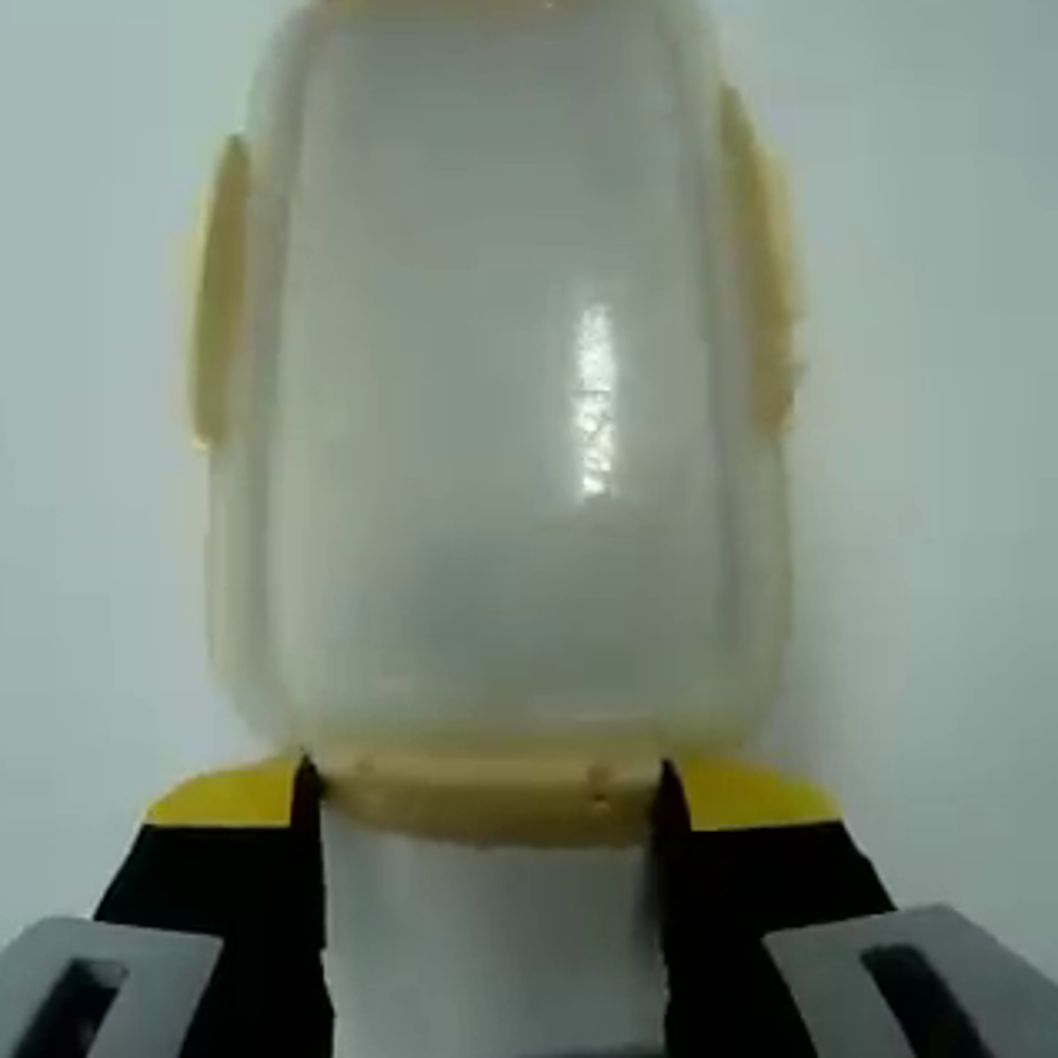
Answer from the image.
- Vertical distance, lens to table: 5 inches.
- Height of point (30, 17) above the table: 0 inches.
